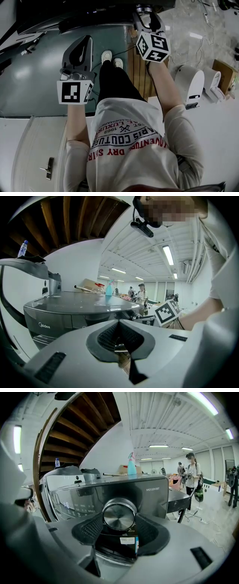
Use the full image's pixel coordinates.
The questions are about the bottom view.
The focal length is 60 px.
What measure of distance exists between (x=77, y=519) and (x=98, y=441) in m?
1.966

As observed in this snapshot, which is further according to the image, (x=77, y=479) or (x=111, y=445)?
(x=111, y=445)

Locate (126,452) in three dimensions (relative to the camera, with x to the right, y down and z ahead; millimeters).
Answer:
(205, -974, 1500)

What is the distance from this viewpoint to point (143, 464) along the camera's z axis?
5.703 m

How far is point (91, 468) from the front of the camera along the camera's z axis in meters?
1.620

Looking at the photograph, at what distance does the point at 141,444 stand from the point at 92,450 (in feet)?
9.577

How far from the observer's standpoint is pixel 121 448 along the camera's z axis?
1.462 m

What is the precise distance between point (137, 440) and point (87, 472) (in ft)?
9.835

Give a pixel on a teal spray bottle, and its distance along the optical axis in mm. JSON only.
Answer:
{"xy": [131, 464], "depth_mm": 481}

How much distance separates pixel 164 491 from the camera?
92 millimetres

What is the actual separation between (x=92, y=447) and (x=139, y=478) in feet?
6.359

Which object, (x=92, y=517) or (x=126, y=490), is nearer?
(x=92, y=517)

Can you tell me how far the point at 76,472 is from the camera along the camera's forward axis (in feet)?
2.105

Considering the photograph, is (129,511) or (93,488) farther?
(93,488)

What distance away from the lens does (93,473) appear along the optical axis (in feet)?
3.881

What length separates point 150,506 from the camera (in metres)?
0.103

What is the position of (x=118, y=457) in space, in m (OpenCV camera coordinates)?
(-0.044, -0.818, 1.516)

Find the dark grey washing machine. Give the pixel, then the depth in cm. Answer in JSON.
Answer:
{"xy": [151, 500], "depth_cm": 9.9}

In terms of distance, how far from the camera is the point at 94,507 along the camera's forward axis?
0.385ft
